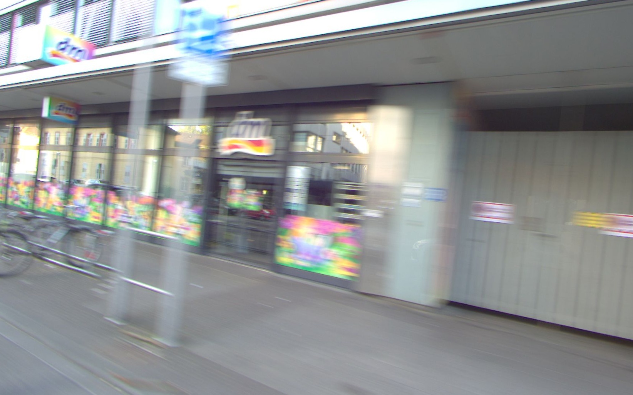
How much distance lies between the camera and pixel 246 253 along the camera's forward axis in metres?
9.41

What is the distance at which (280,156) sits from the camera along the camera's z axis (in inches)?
293

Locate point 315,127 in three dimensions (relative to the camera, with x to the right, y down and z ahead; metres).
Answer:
(-0.02, -1.37, 7.75)

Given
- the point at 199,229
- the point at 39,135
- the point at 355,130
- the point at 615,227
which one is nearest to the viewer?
the point at 615,227

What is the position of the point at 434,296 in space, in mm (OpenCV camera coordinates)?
(1800, 1455, 5744)

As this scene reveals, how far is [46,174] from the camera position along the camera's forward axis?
12336 mm

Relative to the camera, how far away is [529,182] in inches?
234

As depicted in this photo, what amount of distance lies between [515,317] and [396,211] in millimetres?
2624

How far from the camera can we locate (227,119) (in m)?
8.25

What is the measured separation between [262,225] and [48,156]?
8.09 meters

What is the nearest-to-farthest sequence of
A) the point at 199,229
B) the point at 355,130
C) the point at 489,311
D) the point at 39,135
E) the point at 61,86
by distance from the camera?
1. the point at 489,311
2. the point at 355,130
3. the point at 199,229
4. the point at 61,86
5. the point at 39,135

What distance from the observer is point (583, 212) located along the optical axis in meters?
5.57

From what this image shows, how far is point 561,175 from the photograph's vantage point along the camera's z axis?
5.73 meters

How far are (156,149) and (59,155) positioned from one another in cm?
641

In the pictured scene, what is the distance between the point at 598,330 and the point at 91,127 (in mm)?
12493

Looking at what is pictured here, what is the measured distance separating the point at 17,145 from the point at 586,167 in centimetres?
1990

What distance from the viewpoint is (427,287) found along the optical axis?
581 cm

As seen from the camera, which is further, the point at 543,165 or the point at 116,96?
the point at 116,96

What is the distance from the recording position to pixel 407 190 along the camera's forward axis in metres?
6.09

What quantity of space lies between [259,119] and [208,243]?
3.48 metres

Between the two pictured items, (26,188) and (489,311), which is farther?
(26,188)

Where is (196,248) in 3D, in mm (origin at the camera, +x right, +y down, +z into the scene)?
(-2604, 1077, 8230)
